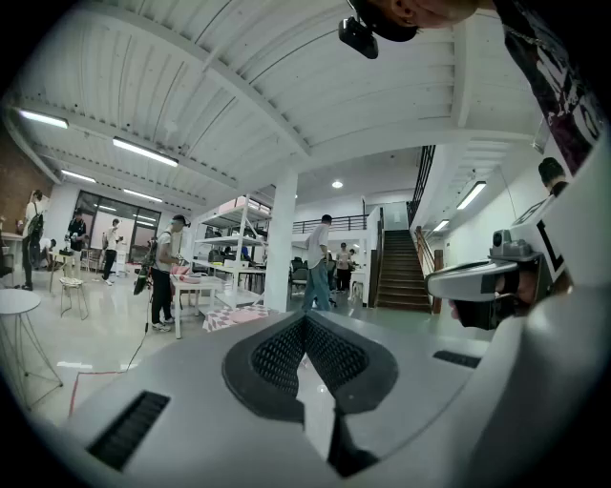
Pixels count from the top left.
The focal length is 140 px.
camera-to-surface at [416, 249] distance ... 4.3 metres
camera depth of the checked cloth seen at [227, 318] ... 1.0 metres
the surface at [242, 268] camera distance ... 1.8 metres
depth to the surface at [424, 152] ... 2.5 metres
